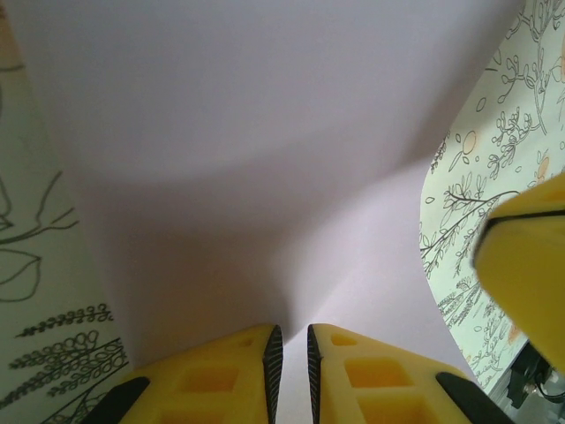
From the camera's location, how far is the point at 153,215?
0.207ft

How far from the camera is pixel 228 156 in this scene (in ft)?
0.225

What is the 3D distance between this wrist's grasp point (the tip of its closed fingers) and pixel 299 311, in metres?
0.007

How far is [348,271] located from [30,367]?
3.09 inches

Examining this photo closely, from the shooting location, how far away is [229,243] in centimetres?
7.5

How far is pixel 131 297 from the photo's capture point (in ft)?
0.213

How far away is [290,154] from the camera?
78mm

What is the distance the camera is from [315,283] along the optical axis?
9.7cm

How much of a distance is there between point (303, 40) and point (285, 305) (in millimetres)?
64

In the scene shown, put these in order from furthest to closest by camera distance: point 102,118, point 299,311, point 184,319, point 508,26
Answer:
point 508,26
point 299,311
point 184,319
point 102,118

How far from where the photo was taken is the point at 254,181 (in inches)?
2.93

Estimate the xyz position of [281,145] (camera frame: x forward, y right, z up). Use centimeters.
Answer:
(7.6, -0.1, 1.5)

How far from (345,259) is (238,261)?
37 millimetres

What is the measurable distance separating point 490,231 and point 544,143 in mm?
148

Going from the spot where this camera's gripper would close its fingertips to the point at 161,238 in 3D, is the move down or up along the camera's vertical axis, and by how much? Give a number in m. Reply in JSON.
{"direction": "up", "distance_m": 0.029}

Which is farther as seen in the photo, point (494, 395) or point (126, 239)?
point (494, 395)

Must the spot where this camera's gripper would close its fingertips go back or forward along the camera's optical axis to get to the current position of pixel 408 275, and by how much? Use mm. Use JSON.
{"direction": "forward", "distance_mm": 35}

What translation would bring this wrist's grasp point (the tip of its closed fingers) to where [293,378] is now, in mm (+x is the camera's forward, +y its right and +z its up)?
(11, 1, -16)

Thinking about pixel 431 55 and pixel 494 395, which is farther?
pixel 494 395

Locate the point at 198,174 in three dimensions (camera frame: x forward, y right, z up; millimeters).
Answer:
(66, -17, 7)

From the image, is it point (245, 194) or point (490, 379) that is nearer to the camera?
point (245, 194)

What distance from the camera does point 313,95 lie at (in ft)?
0.251

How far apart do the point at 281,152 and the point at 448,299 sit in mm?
127

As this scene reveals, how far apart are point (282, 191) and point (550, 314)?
0.057 metres

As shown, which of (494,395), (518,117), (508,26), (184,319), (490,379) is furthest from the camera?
(494,395)

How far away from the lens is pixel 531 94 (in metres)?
0.148

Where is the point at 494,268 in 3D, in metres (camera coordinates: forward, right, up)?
(0.069, 0.043, -0.011)
